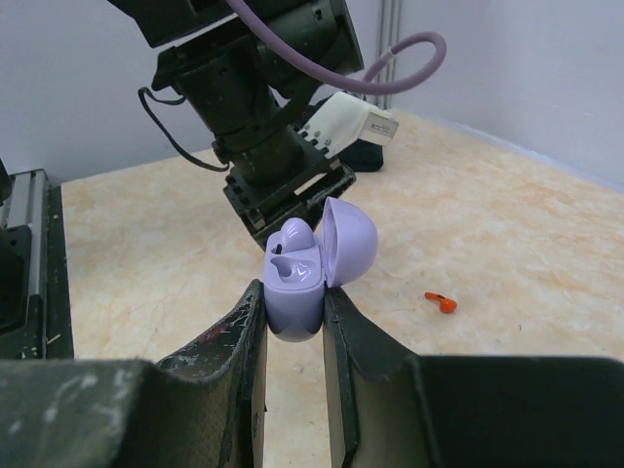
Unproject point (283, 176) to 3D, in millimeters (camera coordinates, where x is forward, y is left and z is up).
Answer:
(299, 22, 47)

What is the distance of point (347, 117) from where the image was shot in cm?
29.7

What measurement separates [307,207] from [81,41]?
543 mm

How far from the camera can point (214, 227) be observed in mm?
498

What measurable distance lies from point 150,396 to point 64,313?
423mm

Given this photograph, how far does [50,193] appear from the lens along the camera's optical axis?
609 mm

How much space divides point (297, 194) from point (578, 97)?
517mm

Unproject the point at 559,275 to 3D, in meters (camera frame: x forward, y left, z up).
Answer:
(0.403, -0.264, -0.041)

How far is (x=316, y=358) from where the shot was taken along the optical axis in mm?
327

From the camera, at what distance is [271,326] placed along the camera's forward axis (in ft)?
0.413

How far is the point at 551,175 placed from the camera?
1.940 feet

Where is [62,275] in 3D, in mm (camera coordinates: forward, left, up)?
(432, 285, -44)

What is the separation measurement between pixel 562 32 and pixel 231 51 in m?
0.573

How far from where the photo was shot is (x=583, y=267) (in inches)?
16.25

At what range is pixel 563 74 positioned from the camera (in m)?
0.582

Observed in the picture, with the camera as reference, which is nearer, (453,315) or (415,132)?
(453,315)

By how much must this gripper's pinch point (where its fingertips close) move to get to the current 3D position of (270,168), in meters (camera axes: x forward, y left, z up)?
(0.141, 0.028, 0.072)

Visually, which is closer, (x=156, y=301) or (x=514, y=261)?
(x=156, y=301)

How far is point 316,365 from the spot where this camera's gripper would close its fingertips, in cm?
19.3

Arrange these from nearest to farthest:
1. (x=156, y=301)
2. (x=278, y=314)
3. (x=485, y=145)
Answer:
(x=278, y=314)
(x=156, y=301)
(x=485, y=145)

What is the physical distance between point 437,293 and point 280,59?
26.9cm

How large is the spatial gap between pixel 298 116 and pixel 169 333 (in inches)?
9.07

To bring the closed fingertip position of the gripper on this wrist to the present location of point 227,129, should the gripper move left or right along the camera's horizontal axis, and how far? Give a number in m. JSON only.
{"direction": "left", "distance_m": 0.054}

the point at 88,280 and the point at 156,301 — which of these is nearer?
the point at 156,301

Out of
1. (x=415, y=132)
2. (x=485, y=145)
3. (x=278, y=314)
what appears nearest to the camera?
(x=278, y=314)

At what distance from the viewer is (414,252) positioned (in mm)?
443

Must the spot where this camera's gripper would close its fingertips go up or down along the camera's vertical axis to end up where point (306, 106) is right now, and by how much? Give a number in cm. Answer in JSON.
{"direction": "up", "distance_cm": 11.0}
